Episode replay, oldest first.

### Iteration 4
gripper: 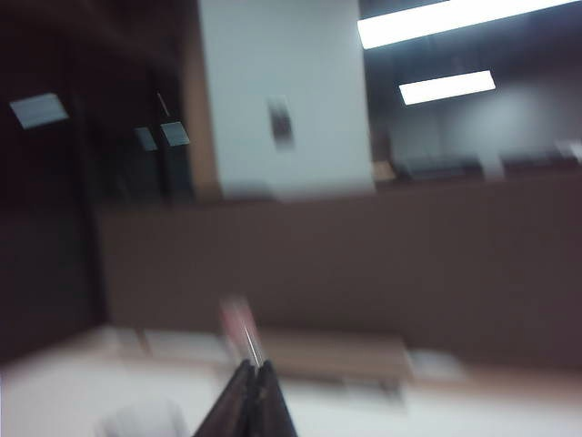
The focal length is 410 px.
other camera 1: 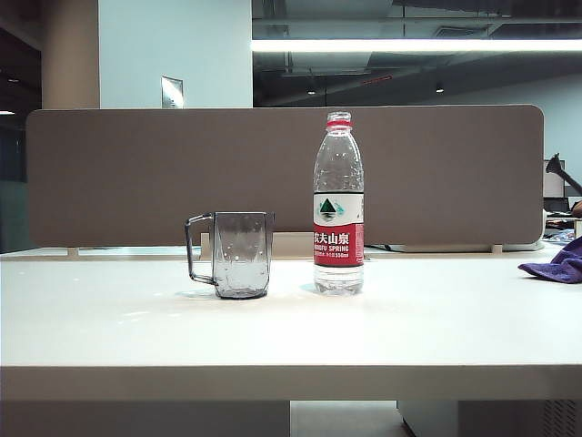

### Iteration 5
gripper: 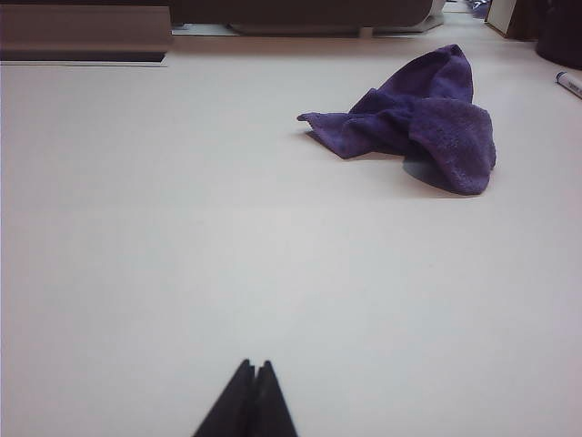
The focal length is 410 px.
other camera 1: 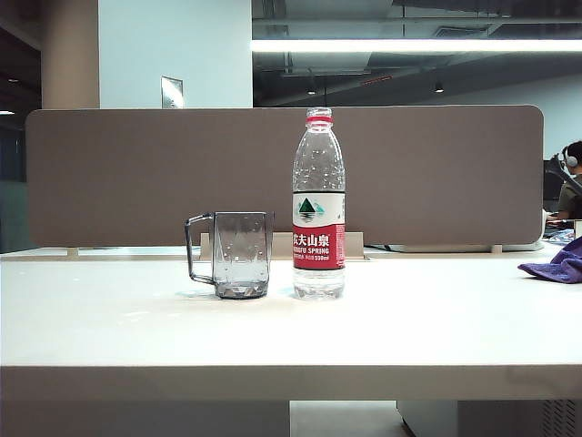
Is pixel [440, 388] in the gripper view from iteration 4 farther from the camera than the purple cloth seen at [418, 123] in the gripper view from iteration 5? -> Yes
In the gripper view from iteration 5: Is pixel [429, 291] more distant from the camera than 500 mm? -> No
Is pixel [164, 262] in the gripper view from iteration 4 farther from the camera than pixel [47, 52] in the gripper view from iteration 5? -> Yes
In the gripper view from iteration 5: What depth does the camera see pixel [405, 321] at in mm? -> 252
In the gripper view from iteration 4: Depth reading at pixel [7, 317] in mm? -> 1041
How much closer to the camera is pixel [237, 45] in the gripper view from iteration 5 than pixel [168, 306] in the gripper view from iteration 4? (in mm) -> 339
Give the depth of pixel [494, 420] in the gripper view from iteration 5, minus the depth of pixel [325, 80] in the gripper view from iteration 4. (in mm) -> -1097
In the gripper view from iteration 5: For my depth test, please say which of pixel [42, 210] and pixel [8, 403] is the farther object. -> pixel [42, 210]
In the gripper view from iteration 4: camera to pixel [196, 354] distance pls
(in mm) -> 948
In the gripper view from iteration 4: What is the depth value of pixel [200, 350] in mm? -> 966
